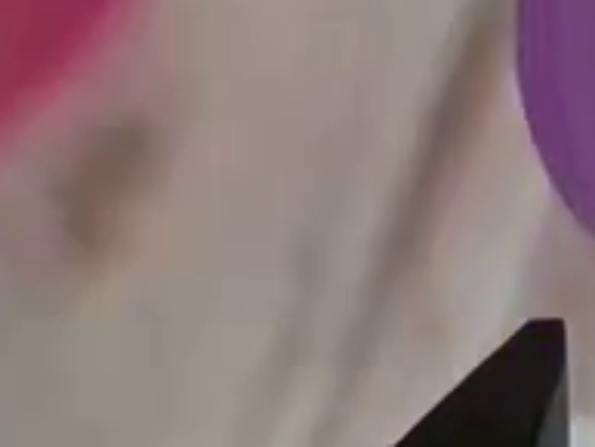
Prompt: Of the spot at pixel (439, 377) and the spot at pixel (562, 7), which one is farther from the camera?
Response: The spot at pixel (439, 377).

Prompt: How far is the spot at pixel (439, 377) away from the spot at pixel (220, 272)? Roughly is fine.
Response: Approximately 6 cm.

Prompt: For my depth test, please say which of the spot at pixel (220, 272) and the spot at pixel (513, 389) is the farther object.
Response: The spot at pixel (220, 272).

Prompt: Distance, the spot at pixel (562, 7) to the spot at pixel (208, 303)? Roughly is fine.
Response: Approximately 11 cm.

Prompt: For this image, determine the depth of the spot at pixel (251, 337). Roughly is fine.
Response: Approximately 24 cm.

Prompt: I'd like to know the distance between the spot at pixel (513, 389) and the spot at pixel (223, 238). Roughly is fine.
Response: Approximately 16 cm.

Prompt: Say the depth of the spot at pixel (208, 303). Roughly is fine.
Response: Approximately 24 cm.

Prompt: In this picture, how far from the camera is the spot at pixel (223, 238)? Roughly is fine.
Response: Approximately 24 cm.

